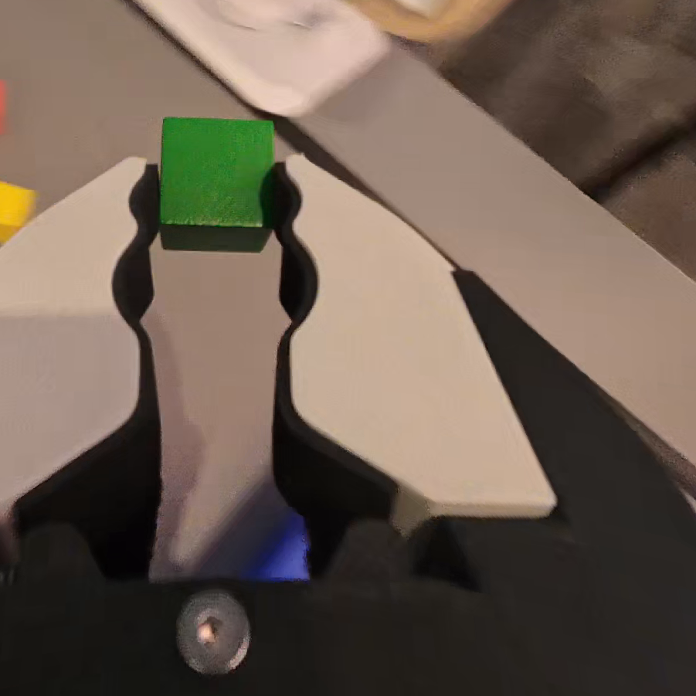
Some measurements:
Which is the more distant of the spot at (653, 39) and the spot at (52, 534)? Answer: The spot at (653, 39)
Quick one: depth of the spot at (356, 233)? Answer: 0.10 m
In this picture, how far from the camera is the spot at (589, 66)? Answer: 1.95 m
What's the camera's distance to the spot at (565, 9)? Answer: 2.04 m
